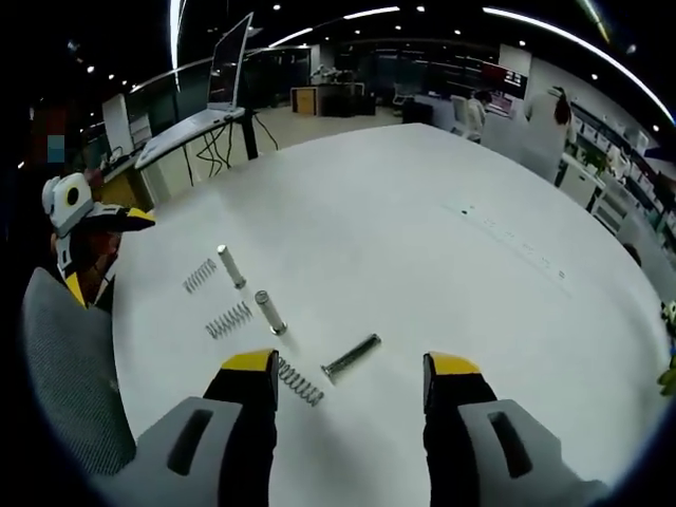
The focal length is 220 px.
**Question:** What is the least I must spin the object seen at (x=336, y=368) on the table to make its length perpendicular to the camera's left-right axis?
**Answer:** approximately 53 deg

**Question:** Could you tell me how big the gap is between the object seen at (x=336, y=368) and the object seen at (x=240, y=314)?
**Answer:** approximately 9.4 centimeters

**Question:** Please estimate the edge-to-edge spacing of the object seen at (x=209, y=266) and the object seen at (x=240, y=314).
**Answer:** approximately 6.0 centimeters

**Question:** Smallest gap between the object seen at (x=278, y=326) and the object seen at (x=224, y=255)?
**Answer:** approximately 6.9 centimeters

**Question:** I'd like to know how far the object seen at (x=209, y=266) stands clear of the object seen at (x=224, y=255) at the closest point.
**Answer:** approximately 5.0 centimeters

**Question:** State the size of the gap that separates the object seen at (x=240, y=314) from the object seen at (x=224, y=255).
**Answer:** approximately 2.3 centimeters

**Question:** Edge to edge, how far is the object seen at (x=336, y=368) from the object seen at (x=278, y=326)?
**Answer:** approximately 5.0 centimeters

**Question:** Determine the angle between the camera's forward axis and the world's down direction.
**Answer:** approximately 44 deg

